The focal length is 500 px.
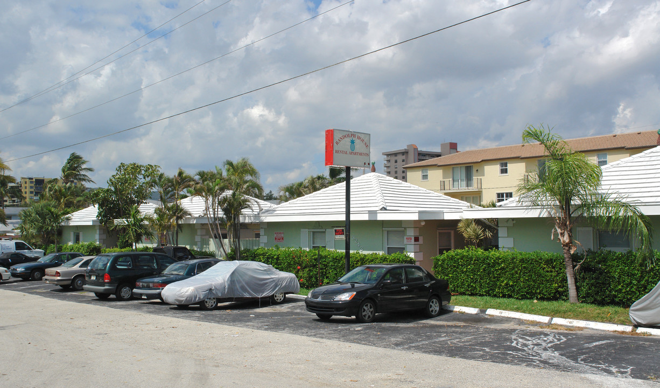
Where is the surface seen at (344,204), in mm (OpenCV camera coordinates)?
(591, 435, 20844)

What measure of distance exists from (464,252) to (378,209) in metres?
3.74

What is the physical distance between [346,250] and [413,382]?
374 inches

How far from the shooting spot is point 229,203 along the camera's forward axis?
75.0ft

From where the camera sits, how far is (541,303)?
13867 mm

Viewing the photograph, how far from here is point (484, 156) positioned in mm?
50656

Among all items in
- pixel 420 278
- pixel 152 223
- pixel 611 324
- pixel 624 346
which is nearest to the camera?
pixel 624 346

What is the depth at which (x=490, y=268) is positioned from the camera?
15.4 meters

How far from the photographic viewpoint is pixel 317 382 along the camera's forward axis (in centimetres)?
707

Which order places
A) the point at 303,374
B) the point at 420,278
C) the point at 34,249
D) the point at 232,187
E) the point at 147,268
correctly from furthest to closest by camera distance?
the point at 34,249, the point at 232,187, the point at 147,268, the point at 420,278, the point at 303,374

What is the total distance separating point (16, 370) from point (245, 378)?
3.64m

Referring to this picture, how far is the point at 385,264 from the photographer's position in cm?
1359

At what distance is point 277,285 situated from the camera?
1606 centimetres

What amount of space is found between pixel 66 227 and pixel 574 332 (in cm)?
3812

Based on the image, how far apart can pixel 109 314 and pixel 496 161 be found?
4186 centimetres

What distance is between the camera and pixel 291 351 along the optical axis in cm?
924

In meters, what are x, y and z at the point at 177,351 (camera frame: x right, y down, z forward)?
(-2.77, 2.87, 9.16)

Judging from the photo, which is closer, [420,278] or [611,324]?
[611,324]

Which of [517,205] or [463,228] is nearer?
[517,205]

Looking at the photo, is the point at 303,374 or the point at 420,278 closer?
the point at 303,374

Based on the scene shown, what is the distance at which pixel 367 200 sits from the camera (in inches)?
790

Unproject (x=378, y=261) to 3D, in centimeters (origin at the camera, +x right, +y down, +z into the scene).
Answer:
(168, 231, 1734)

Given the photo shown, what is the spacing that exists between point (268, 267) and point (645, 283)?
1058 centimetres
